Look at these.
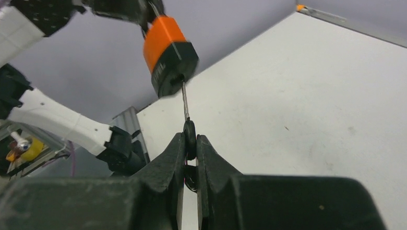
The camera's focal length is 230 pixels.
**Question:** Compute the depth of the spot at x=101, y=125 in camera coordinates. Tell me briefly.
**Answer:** I'd say 53.4 cm.

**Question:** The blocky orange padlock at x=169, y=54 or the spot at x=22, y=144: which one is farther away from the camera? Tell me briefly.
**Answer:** That would be the spot at x=22, y=144.

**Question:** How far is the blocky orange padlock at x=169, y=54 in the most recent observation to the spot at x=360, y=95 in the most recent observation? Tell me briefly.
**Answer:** Somewhere around 53.7 cm.

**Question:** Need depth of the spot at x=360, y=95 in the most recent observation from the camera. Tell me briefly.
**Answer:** Its depth is about 52.8 cm.

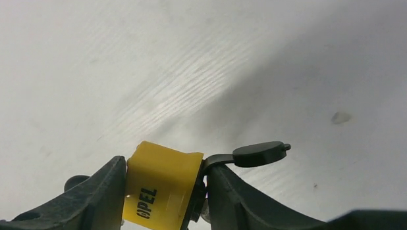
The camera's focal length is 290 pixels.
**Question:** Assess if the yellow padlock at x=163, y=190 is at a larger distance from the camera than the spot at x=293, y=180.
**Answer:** No.

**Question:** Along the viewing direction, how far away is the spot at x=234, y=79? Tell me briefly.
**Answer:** The depth is 21.3 cm.

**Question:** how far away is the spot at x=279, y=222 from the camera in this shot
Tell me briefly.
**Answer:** 6.8 cm from the camera.

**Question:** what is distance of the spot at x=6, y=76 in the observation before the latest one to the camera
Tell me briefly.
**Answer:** 41.0 cm from the camera.

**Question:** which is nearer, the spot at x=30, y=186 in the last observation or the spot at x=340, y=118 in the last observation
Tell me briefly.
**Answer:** The spot at x=340, y=118 in the last observation is nearer the lens.

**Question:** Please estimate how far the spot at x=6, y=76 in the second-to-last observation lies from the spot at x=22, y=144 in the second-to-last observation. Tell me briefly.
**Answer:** About 59.2 cm.

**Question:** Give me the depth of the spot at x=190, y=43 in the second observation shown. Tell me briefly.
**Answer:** Estimated at 21.4 cm.

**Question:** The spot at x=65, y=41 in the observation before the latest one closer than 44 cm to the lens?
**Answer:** No.

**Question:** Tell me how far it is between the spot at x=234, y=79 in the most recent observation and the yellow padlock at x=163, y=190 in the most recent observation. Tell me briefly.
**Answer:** Approximately 11.0 cm.

